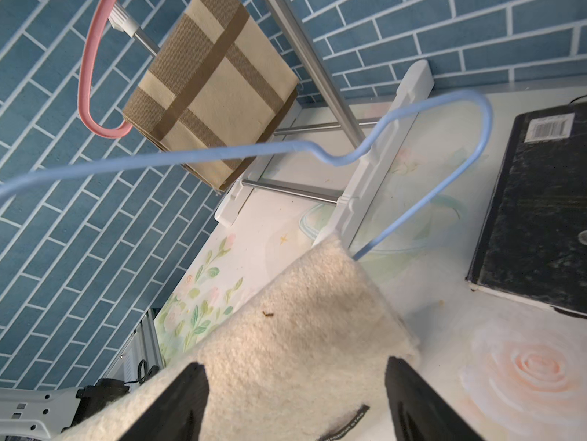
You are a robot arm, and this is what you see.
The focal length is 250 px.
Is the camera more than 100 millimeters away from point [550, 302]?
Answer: yes
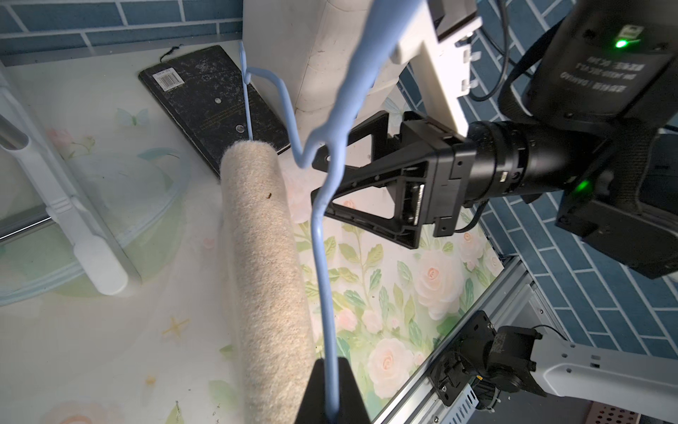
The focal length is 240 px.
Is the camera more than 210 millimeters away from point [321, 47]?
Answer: yes
